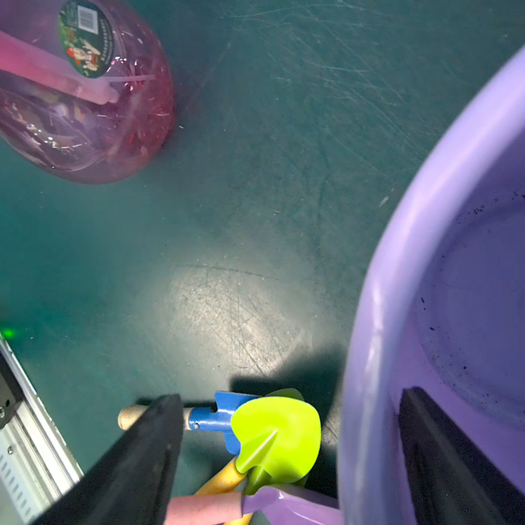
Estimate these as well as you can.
- Looking at the gripper, is the small green sticker off to its left or its right?
- Left
- How far must the jaws travel forward to reach the level of the small green sticker?
- Roughly 16 cm
